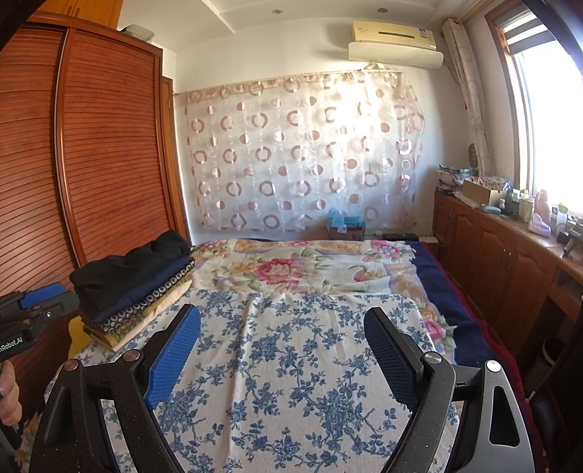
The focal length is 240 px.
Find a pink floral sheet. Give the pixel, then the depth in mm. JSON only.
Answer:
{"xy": [288, 265], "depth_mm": 1271}

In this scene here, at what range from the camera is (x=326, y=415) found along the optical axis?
0.241m

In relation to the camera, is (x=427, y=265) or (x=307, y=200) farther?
(x=307, y=200)

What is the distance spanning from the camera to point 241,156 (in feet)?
6.809

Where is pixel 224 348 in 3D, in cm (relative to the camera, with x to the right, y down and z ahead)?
(-11.7, 19.7, 37.1)

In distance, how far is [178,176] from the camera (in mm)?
2171

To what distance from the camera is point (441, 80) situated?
5.084 ft

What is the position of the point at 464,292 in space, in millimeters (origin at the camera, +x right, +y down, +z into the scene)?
(1306, 404, 1392)

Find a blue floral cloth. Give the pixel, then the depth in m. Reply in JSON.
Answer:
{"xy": [296, 364], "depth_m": 0.332}

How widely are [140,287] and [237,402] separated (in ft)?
1.038

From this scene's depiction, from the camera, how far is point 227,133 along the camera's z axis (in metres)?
2.016

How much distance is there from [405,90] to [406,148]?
0.554m

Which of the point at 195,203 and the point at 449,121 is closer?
the point at 449,121

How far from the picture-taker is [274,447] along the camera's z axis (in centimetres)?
19.9

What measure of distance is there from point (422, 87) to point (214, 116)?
1998 millimetres

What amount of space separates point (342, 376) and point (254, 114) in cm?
213.6

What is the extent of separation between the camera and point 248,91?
6.125 ft

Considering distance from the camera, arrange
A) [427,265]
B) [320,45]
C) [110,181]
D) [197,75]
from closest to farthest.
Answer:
1. [110,181]
2. [427,265]
3. [320,45]
4. [197,75]

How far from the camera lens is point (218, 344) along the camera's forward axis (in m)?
0.380
